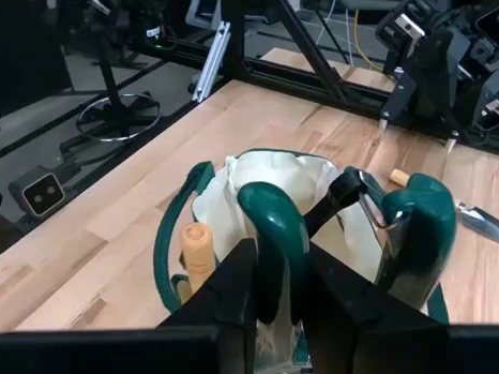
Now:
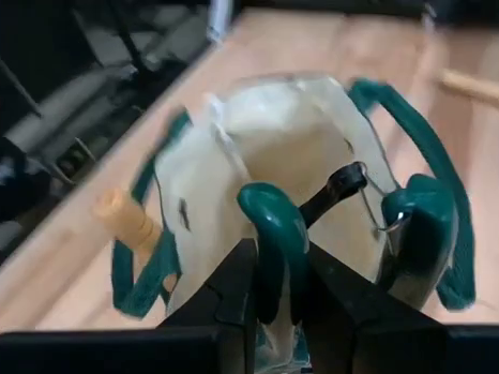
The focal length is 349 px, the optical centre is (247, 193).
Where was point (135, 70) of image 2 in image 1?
[108, 101]
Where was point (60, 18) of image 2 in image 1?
[41, 40]
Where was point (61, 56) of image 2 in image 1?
[34, 75]
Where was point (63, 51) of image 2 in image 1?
[37, 71]
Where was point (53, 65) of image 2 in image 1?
[23, 82]
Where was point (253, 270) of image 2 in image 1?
on the gripper
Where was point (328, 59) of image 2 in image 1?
[297, 139]
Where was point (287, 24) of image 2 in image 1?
[265, 100]
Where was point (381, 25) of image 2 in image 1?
[345, 118]
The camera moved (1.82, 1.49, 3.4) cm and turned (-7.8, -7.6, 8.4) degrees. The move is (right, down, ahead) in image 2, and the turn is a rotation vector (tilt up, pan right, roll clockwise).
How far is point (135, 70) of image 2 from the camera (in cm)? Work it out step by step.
Match in image 1: (108, 101)
Lens distortion: small
Corrected for the turn = (108, 101) rotated by (7.8, 7.6, -8.4) degrees = (139, 72)
Shift in x = 139 - 135 = 4 px, too small to triangulate
Depth by eye ≈ 207.3 cm
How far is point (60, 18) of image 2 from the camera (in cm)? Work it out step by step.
Match in image 1: (41, 40)
Lens distortion: small
Corrected for the turn = (41, 40) rotated by (7.8, 7.6, -8.4) degrees = (66, 22)
Shift in x = 66 - 60 = 6 px, too small to triangulate
Depth by eye ≈ 217.8 cm
